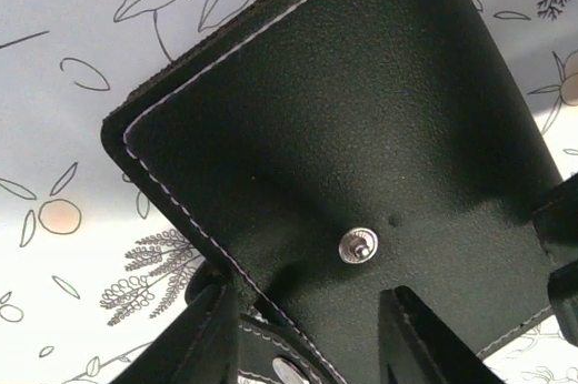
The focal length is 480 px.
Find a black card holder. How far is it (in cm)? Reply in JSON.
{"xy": [337, 121], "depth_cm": 9.2}
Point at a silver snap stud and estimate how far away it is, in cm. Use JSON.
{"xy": [360, 239], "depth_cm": 10.2}
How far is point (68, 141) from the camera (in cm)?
10.6
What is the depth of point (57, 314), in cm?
11.7
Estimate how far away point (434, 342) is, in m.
0.068
